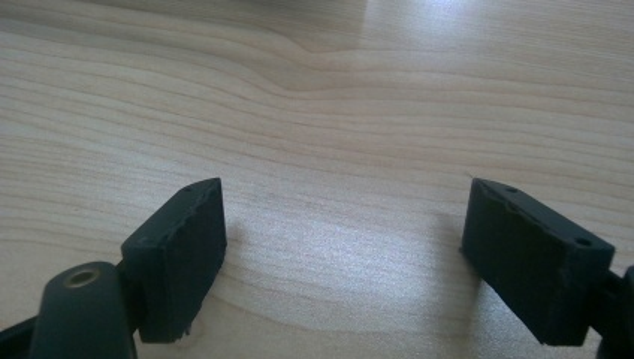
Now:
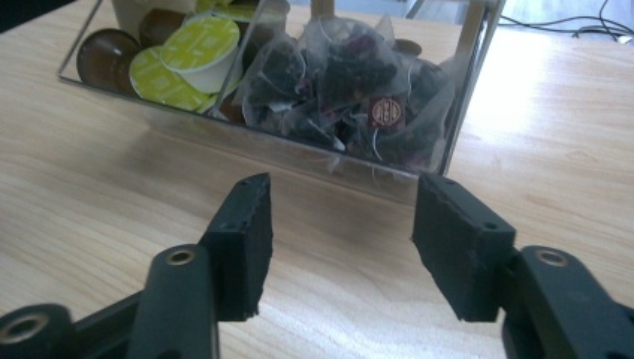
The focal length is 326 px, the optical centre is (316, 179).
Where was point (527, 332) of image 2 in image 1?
on the gripper
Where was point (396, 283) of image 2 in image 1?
[320, 37]
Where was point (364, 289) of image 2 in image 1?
[278, 45]
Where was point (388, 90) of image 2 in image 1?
out of view
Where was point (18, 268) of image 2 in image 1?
out of view
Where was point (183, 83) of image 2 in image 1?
out of view
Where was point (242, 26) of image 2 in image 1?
out of view
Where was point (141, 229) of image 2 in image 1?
out of view
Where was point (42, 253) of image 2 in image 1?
out of view
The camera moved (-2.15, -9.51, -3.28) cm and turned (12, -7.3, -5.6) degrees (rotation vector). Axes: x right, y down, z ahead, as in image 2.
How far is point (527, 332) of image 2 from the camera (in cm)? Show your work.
Same point in image 1: it moves with the camera, so can't triangulate
Depth by eye ≈ 6.4 cm
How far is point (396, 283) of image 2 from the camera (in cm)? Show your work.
Same point in image 1: (320, 37)
Lens distortion: small
With the camera's turn undone = (320, 37) rotated by (-12, 7.3, 5.6) degrees = (370, 114)
Parallax in y = 114 - 283 = -169 px
Pixels from centre = 114 - 179 = -65 px
Depth = (focal length · move down - pixels from centre · move ahead) / parallax = (326 · (-9.51) - (-65) · (-3.28)) / (-169) = (-3100.26 - 213.2) / (-169) = -3313.46 / (-169) = 19.6 cm
